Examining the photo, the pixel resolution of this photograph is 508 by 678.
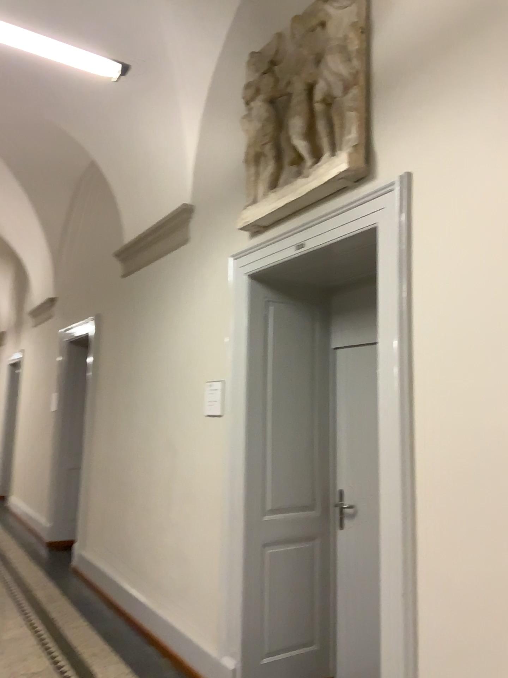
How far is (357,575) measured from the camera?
3.25 m

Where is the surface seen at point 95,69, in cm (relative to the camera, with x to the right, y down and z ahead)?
(-64, -107, 230)

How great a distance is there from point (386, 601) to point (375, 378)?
3.81 ft

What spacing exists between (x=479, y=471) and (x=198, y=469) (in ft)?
6.67

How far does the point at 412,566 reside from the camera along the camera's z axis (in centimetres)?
205

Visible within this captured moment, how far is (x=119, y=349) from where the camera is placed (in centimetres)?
470

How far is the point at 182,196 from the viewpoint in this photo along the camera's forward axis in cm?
402

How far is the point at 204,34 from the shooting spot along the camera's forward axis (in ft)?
12.5

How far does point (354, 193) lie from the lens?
2.49m

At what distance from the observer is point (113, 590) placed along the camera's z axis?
4281mm

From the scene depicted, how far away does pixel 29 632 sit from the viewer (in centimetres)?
380

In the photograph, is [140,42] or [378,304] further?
[140,42]

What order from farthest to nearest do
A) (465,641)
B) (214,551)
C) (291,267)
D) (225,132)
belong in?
1. (225,132)
2. (214,551)
3. (291,267)
4. (465,641)

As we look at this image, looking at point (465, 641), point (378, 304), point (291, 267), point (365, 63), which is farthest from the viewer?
point (291, 267)

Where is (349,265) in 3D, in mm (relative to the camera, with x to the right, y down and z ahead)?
(515, -357, 3014)

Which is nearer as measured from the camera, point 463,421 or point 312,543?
point 463,421

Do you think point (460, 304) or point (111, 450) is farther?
point (111, 450)

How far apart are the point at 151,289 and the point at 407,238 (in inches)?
111

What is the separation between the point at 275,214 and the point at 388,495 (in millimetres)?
1591

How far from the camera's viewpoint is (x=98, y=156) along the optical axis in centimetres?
495

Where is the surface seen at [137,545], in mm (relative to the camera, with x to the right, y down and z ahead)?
(-884, 1638, 4324)

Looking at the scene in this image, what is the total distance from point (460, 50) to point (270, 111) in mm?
1183

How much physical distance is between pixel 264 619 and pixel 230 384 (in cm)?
132
